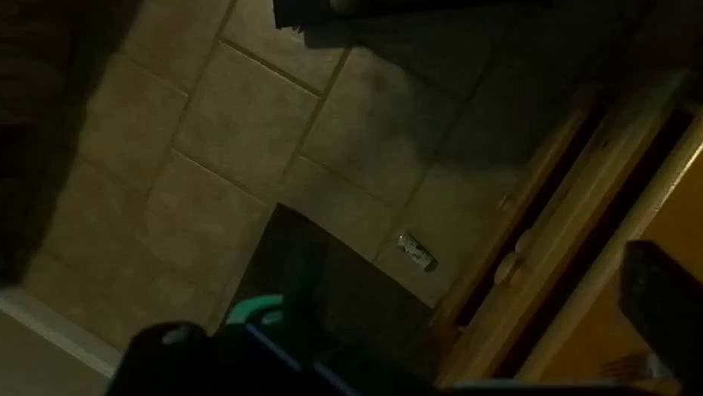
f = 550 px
For point (265,11) and point (280,321), which is farther from the camera?
point (265,11)
Estimate how far from the lens the dark mat seen at (376,314) is. (Unit: m)
1.41m
Does point (229,256) or point (697,191) sit farther from the camera?
point (229,256)
What is the distance between the camera and point (310,103) (m)?
1.32m
is the camera less than 2.1m away from point (631,28)
True or false?
true
What's the range from the camera to point (393,97) (m)?
1.27m
How far is point (393,97) located from the dark mat seen at (376,314) (m)?
0.55m
